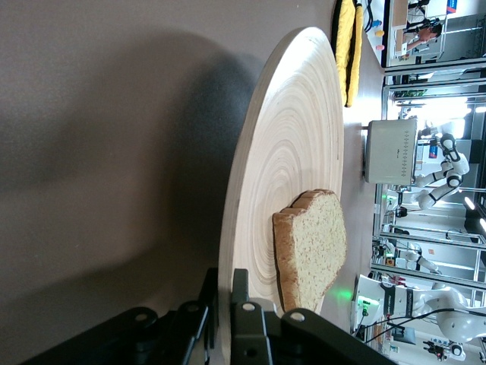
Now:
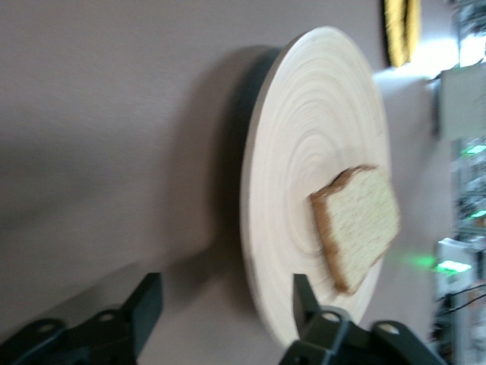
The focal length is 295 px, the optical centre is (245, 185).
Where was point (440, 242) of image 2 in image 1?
[361, 276]
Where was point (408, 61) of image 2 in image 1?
[348, 105]
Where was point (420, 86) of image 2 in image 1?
[355, 130]
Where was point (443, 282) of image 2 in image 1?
[359, 314]
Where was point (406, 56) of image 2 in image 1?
[346, 100]
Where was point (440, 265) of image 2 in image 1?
[359, 298]
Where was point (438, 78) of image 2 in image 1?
[368, 127]
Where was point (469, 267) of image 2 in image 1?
[382, 301]
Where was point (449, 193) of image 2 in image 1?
[370, 232]
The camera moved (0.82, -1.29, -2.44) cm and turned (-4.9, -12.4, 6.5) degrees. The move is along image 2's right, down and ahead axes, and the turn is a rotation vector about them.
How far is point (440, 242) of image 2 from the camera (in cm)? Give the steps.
Match in image 1: (361, 276)
Lens distortion: small
With the camera's turn undone = (361, 276) rotated by (4.9, 12.4, -6.5) degrees = (449, 240)
Shift in x = 449 − 440 = 9 px, too small to triangulate
Depth ≈ 115.6 cm
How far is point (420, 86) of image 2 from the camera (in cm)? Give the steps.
Match in image 1: (355, 130)
Lens distortion: small
With the camera's turn undone = (355, 130) rotated by (4.9, 12.4, -6.5) degrees = (429, 78)
Shift in x = 429 − 420 = 9 px, too small to triangulate
Depth ≈ 81.7 cm
